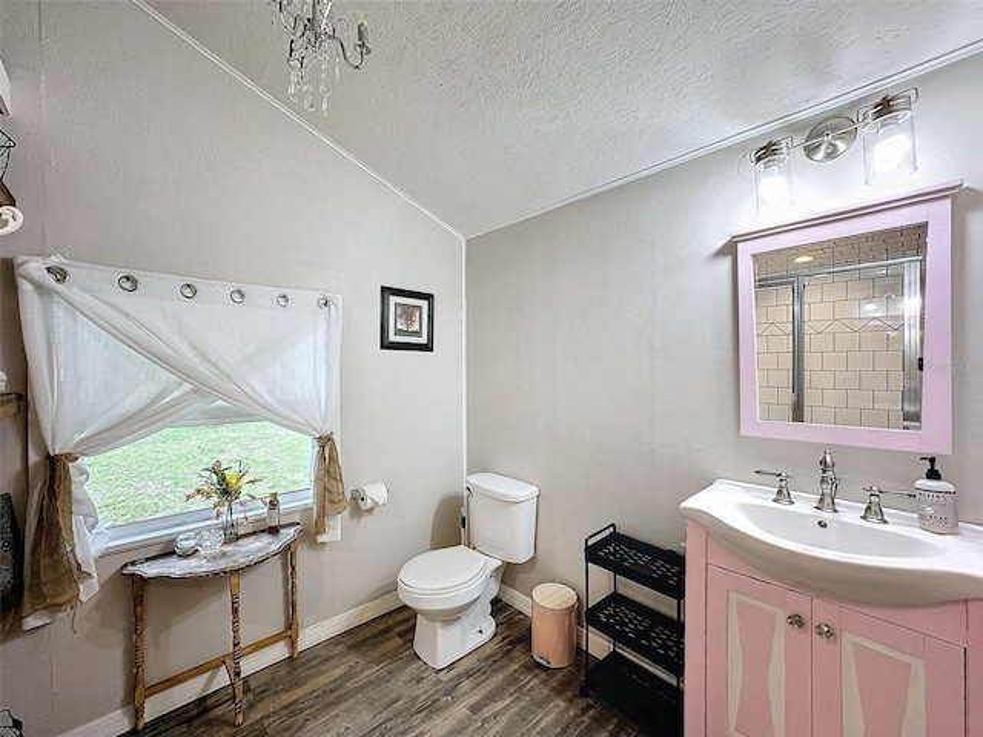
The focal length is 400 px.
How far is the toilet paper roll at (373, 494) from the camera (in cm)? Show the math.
Edge pixels: (354, 496), (389, 496)
Real span: about 19.1 cm
Apparent span = 389 - 354 = 35 px
Distance from the camera = focal length * real span / apparent span = 400 * 19.1 / 35 = 218.3 cm
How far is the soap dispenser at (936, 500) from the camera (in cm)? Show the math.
Edge pixels: (932, 456), (938, 534)
Real span: about 22.4 cm
Apparent span = sqrt((938 - 932)^2 + (534 - 456)^2) = 78 px
Distance from the camera = focal length * real span / apparent span = 400 * 22.4 / 78 = 114.9 cm
